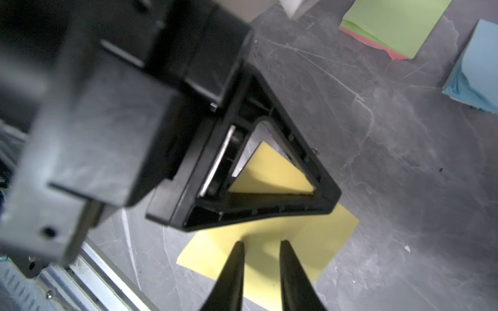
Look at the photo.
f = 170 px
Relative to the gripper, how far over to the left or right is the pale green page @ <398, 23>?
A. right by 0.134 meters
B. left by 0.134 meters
A.
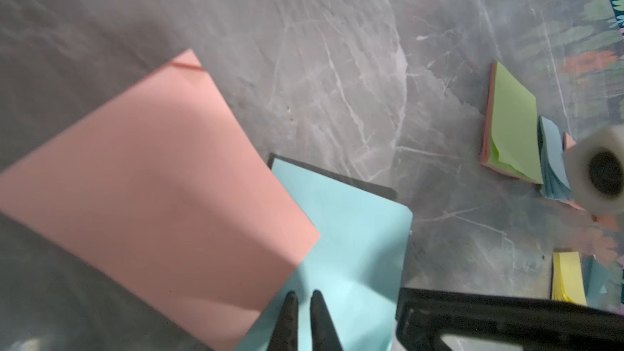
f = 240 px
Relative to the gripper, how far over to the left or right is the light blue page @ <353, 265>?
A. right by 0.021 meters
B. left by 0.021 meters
A.
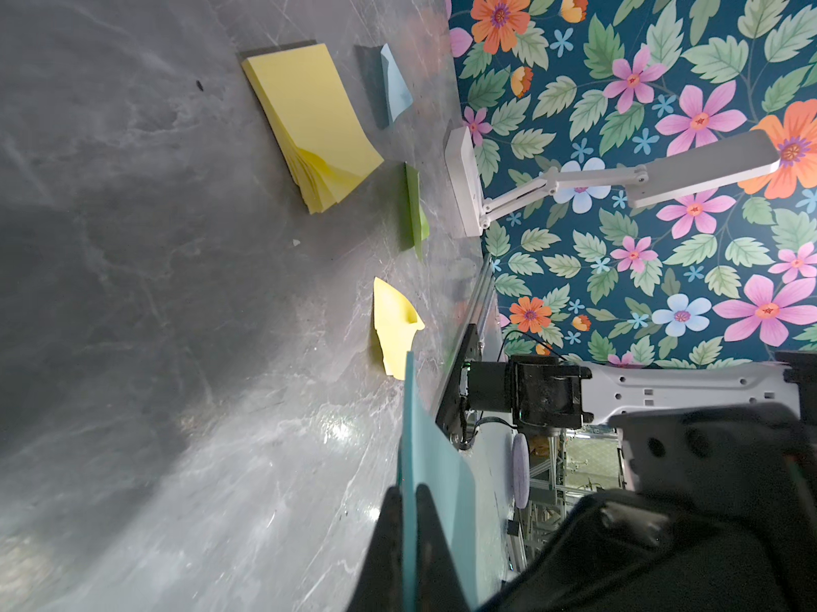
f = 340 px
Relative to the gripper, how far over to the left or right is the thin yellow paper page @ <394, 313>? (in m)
Left by 0.017 meters.
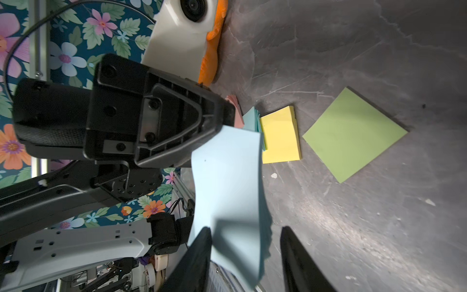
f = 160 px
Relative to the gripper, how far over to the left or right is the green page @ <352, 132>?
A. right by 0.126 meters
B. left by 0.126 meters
A.
